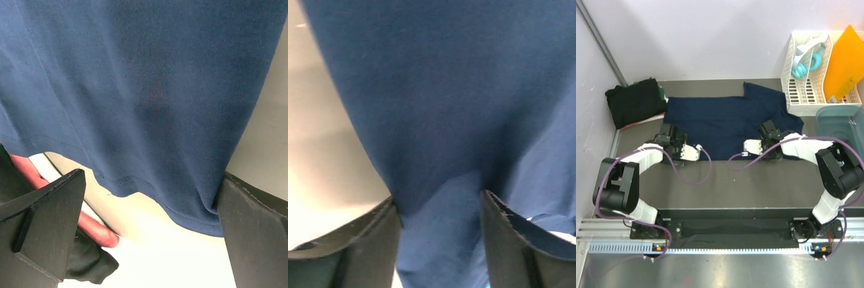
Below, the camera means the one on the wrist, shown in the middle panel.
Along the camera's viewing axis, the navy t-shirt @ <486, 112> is 11 cm out.
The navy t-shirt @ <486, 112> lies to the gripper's right.
